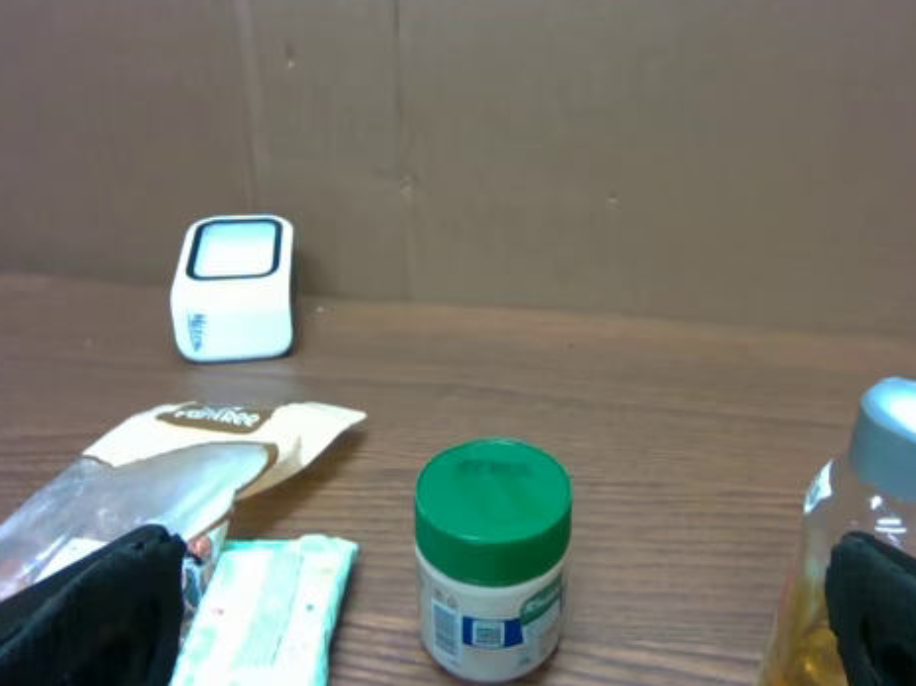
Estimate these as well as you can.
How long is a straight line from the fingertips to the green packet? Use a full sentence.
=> The green packet is located 8.9 inches from the end effector's fingertips.
